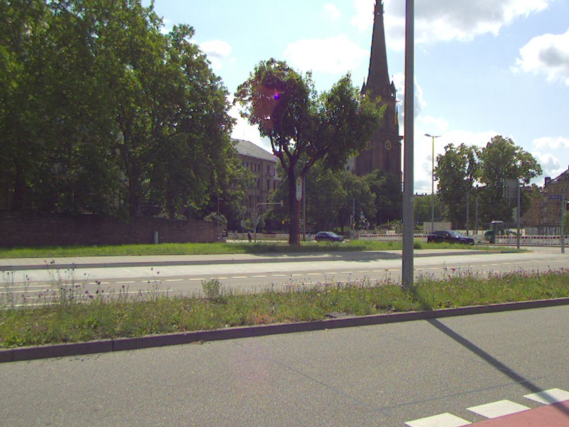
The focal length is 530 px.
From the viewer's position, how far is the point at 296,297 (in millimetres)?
8475

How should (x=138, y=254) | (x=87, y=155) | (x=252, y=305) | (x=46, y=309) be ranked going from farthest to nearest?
(x=87, y=155) > (x=138, y=254) > (x=252, y=305) > (x=46, y=309)

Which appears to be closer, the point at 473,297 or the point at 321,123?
the point at 473,297

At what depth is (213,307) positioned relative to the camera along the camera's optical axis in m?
7.16

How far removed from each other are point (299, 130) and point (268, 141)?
2297mm

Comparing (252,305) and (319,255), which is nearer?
(252,305)

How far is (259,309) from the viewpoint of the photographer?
7416 mm

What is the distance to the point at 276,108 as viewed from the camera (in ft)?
103

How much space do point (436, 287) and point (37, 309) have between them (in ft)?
20.6

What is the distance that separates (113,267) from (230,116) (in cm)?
2862

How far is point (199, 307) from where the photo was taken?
23.3ft

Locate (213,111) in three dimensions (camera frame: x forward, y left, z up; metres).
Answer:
(43.03, 5.75, 7.92)

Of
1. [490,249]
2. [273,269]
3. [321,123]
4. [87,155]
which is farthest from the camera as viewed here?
[87,155]

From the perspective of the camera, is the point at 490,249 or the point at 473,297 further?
the point at 490,249

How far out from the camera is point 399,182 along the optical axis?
9670mm

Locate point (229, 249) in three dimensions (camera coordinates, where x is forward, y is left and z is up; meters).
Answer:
(24.41, 2.52, -1.59)

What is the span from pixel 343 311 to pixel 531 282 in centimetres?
478

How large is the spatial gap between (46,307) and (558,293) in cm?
898

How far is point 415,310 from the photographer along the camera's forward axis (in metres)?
8.25

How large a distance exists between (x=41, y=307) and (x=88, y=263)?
38.8ft

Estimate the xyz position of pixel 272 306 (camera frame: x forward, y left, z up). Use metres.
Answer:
(7.65, 0.17, -1.29)

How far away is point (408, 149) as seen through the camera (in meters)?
9.75

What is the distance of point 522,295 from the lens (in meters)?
9.76
